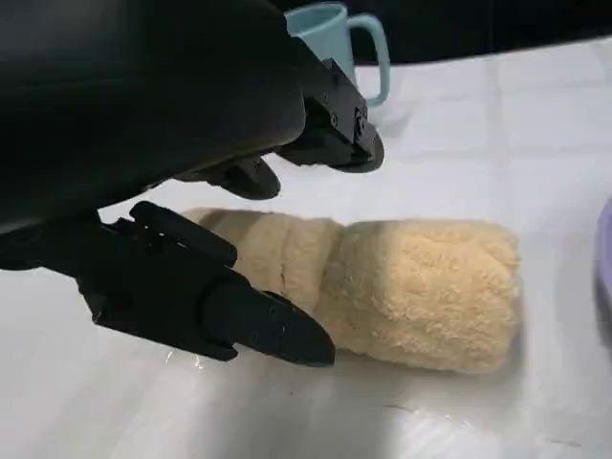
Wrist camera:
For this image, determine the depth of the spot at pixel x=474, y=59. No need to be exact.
38 cm, roughly.

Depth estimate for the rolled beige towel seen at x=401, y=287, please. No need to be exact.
I'd say 14 cm.

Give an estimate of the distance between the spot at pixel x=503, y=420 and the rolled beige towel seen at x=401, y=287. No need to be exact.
approx 7 cm

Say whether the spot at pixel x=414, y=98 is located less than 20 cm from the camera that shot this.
No.

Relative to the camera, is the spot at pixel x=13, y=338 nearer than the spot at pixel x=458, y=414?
No.

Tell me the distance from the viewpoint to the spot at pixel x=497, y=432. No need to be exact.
The depth is 14 cm.

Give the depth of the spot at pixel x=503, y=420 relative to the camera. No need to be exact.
Roughly 14 cm.

